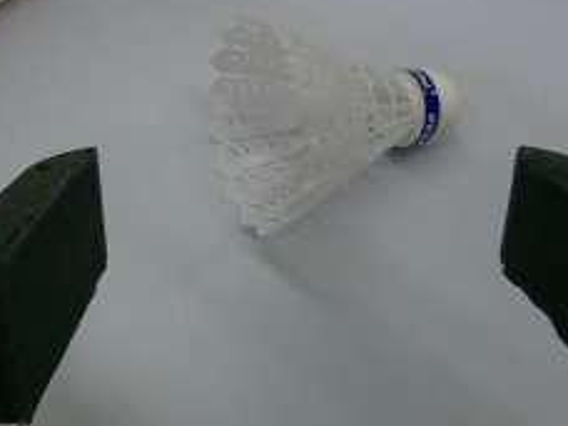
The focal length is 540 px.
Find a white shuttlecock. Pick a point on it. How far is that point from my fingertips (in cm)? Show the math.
Where the fingertips would meet: at (300, 175), depth: about 11.2 cm
White shuttlecock: at (275, 155), depth: about 17.8 cm
Ahead = object depth - fingertip depth = 17.8 - 11.2 = 6.6 cm
Right of the fingertips: about -0.3 cm
Down from the fingertips: about -0.3 cm
Straight-line distance = sqrt(ahead^2 + right^2 + down^2) = sqrt(6.6^2 + (-0.3)^2 + (-0.3)^2) = 6.6 cm
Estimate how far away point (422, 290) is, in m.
0.162
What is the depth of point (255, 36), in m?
0.165
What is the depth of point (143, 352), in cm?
15.1
